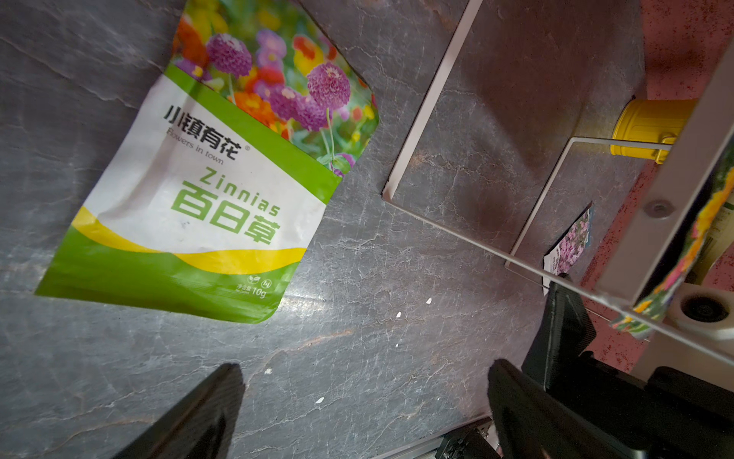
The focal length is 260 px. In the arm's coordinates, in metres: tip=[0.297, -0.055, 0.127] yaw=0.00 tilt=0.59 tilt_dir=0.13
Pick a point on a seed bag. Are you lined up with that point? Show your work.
Seed bag: at (195, 225)
Where the gripper would land: (278, 251)
Gap right in the picture ≈ -0.043 m
Gap up in the picture ≈ 0.028 m
Picture right, in the arm's axes = (cos(yaw), sin(yaw)) = (cos(0.00), sin(0.00)) = (1.000, 0.000)
Picture up, in the arm's axes = (-sin(yaw), cos(yaw)) = (0.000, 1.000)
Move = gap right × picture right + gap up × picture up = -0.043 × (1.000, 0.000) + 0.028 × (0.000, 1.000) = (-0.043, 0.028) m
New position = tip + move = (0.297, -0.055) + (-0.043, 0.028) = (0.254, -0.027) m
Distance to move = √((-0.043)² + 0.028²) = 0.051 m
Lined up (within 0.02 m)? 0.051 ≥ 0.02, so no
